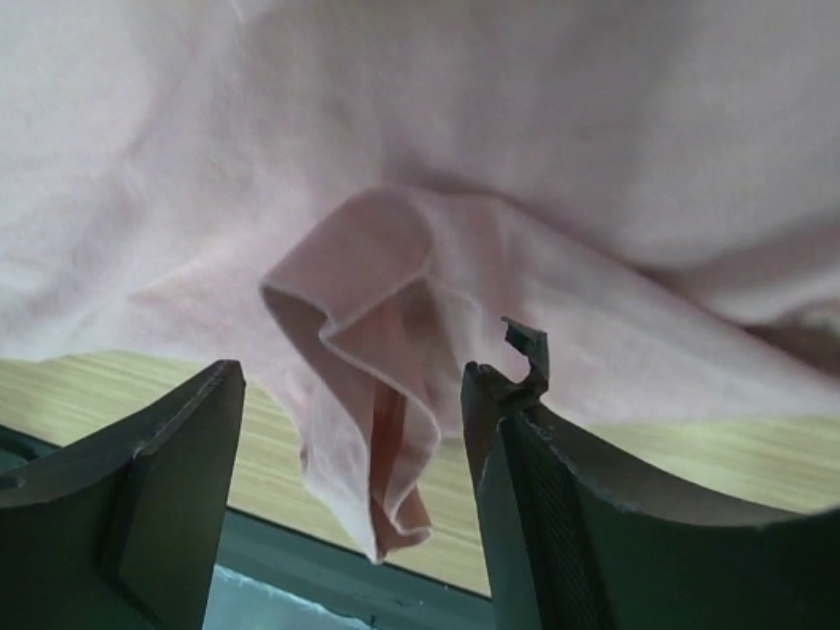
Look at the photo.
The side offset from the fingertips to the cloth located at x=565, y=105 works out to 4.5 cm to the right.
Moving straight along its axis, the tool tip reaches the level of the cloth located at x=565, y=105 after 3.1 cm.
